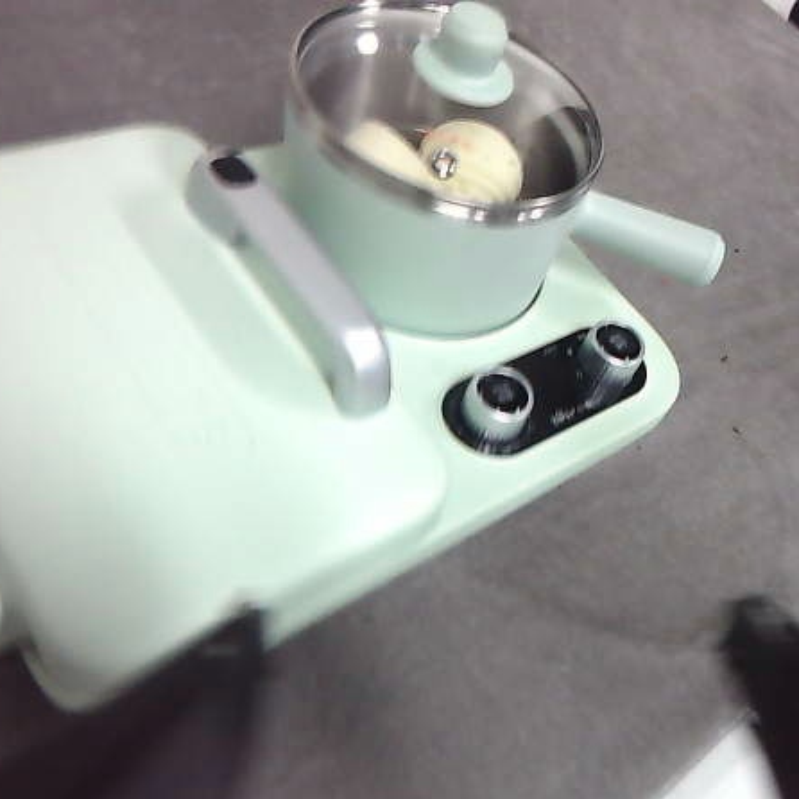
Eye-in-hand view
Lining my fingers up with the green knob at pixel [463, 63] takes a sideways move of 1.9 centimetres left.
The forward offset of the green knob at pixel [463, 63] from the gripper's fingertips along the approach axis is 29.5 centimetres.
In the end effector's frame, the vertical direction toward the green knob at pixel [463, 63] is up.
